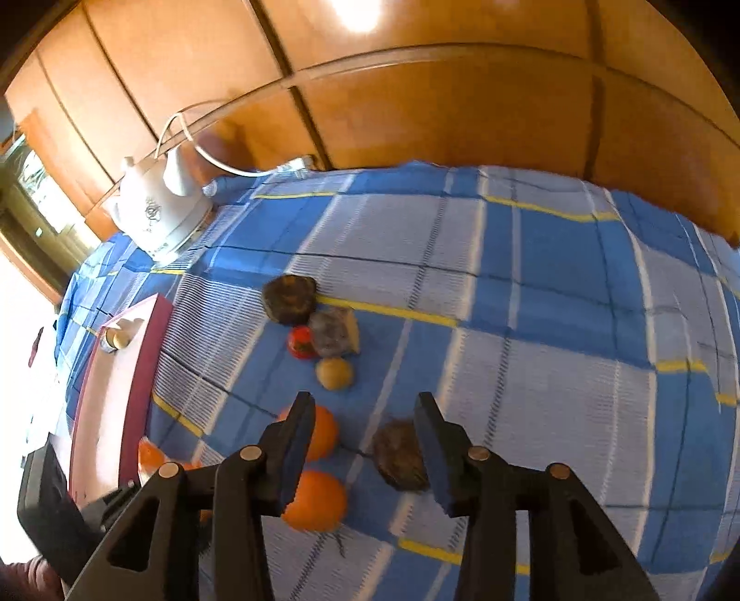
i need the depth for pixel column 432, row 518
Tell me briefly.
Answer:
Pixel column 432, row 518 sits about 5.5 inches away.
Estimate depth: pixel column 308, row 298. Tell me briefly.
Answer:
9.3 inches.
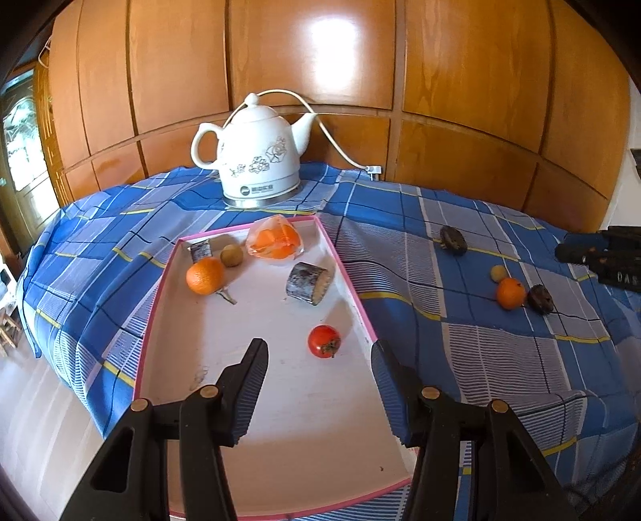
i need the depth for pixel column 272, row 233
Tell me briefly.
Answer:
Pixel column 272, row 233 sits about 9.8 inches away.
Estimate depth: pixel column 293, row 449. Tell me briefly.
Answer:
5.5 inches.
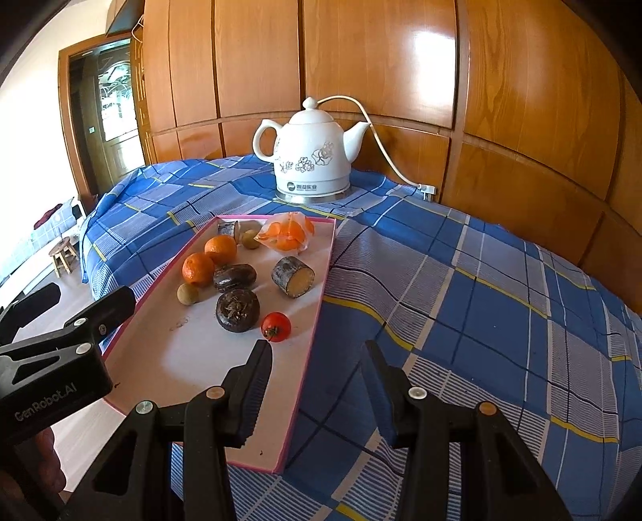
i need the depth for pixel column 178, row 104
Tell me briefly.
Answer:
Pixel column 178, row 104 sits about 30.3 inches away.
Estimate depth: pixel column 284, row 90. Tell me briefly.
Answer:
20.5 inches.
